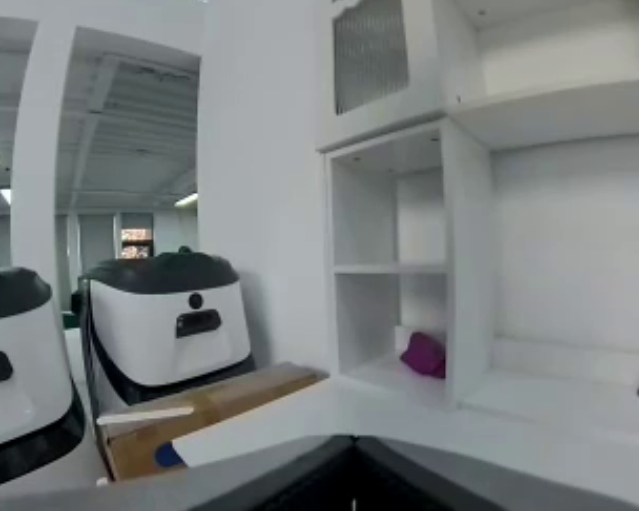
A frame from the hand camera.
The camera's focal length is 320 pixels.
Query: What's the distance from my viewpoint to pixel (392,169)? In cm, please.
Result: 74.9 centimeters
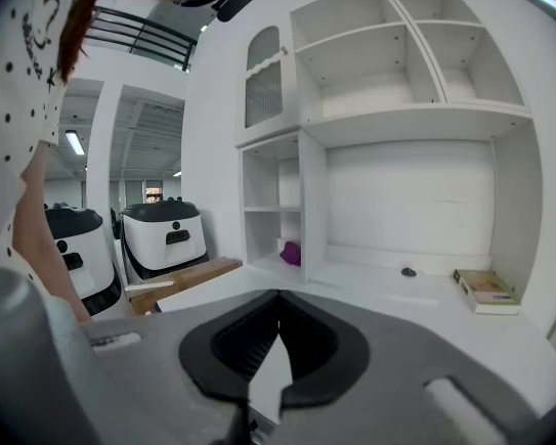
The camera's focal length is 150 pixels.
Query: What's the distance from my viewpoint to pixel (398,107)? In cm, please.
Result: 25.9 centimeters
